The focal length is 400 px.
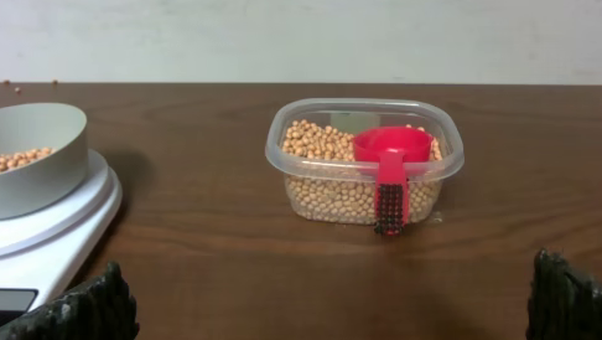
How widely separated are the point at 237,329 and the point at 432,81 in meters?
0.465

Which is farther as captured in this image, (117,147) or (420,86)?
(420,86)

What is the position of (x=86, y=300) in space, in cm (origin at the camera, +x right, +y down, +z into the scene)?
(-4.4, 2.7, 8.6)

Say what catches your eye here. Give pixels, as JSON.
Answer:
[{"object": "clear tub", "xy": [362, 168]}]

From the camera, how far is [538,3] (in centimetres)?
51.6

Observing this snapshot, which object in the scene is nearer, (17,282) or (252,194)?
(17,282)

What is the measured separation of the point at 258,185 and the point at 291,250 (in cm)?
9.4

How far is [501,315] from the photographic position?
0.267 meters

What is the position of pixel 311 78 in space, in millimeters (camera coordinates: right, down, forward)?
(16, -137, 601)

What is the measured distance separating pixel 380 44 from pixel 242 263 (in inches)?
15.23

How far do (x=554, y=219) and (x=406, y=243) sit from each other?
0.452 ft

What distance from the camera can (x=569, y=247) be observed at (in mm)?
313

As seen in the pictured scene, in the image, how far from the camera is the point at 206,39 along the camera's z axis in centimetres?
57.6

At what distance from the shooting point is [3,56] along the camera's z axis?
2.002 ft

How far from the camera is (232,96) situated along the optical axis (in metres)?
0.574

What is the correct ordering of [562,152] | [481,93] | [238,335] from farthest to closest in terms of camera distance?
[481,93] > [562,152] > [238,335]

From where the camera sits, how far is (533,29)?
21.10 inches

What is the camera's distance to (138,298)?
0.967ft
